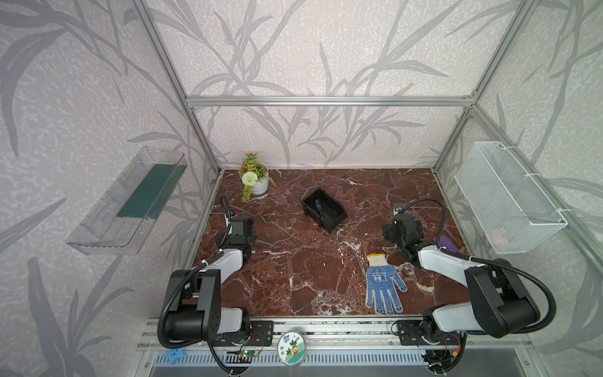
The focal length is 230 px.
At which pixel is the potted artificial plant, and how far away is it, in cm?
(253, 174), 99.0 cm
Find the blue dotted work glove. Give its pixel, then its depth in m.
(382, 279), 0.863 m
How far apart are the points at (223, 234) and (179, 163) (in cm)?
28.0
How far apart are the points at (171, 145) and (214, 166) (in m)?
0.318
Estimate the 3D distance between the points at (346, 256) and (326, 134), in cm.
57.5
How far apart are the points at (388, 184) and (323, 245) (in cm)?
47.3
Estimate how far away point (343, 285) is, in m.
0.857
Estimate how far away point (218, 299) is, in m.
0.454
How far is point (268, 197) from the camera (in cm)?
111.6
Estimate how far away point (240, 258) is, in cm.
64.5
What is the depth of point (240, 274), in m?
0.885
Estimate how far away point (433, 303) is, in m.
0.818
